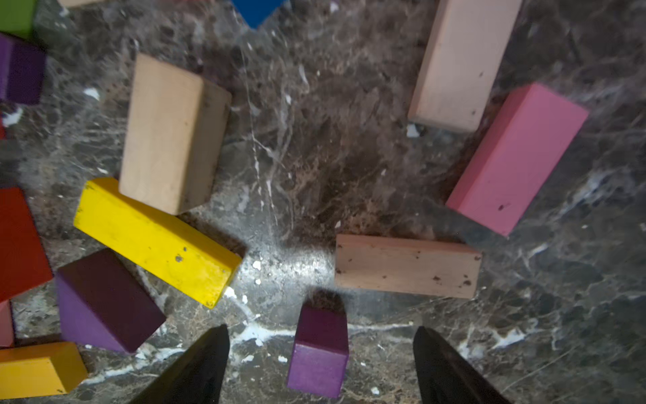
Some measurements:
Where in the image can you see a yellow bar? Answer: (156,241)
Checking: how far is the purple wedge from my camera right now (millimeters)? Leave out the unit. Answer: 133
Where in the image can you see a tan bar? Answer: (407,266)
